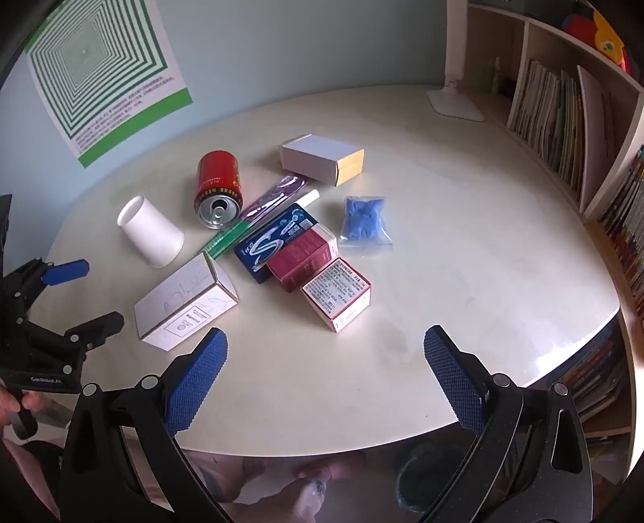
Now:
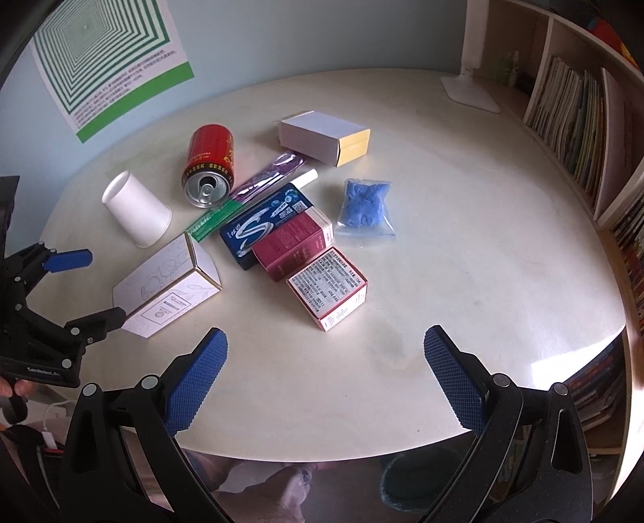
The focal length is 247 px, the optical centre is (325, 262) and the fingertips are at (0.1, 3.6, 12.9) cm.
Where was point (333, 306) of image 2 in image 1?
[343, 307]
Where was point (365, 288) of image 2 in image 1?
[369, 291]
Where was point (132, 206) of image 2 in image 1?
[147, 229]
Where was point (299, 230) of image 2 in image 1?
[308, 245]
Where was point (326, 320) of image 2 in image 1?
[337, 321]
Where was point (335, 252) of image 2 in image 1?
[341, 262]
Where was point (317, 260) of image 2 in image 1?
[326, 269]
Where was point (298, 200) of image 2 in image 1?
[303, 219]
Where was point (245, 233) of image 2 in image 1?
[258, 250]
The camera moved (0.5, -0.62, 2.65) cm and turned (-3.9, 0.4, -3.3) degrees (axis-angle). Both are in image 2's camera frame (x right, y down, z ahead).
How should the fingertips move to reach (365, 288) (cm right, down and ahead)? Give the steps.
Match in image 1: (369, 291)
Lens distortion: too large to triangulate
Depth ≈ 17.4 cm
Right of the camera = (x - centre x) · depth / focal length = (365 - 325) · 17.4 / 247 = 2.8 cm
Down from the camera = (y - centre y) · depth / focal length = (288 - 262) · 17.4 / 247 = 1.8 cm
Offset = (right, down, depth) - fingertips = (2.8, 1.8, 17.4) - (0.1, 3.6, 12.9) = (2.7, -1.8, 4.5) cm
Is that point where the fingertips would close? no
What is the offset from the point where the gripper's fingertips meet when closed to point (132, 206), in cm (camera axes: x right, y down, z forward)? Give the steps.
Match in image 1: (147, 229)
Lens distortion: too large to triangulate
Depth ≈ 21.7 cm
Right of the camera ≈ -22.4 cm
Down from the camera ≈ -6.4 cm
Offset = (right, down, depth) - fingertips = (-22.4, -6.4, 21.7) - (0.1, 3.6, 12.9) = (-22.5, -10.0, 8.8) cm
Is that point where the fingertips would close? no
